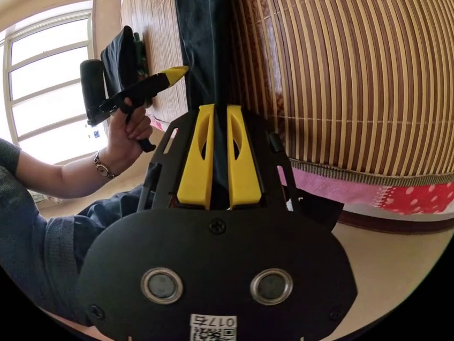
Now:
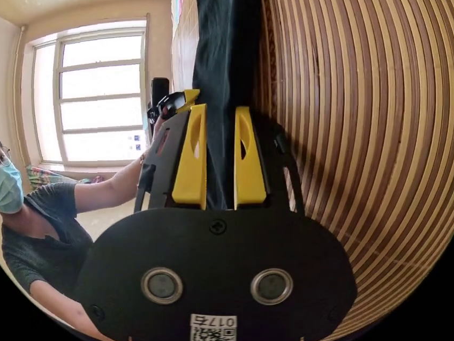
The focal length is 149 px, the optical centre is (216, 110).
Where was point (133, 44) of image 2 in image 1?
[80, 27]
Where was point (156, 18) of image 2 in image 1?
out of view
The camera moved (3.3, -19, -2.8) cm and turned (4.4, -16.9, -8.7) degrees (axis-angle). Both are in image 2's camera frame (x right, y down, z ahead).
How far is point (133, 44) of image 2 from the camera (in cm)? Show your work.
Match in image 1: (80, 27)
Lens distortion: too large to triangulate
Depth by eye ≈ 145.7 cm
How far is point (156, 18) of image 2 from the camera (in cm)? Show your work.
Match in image 1: out of view, so can't triangulate
Depth by eye ≈ 132.1 cm
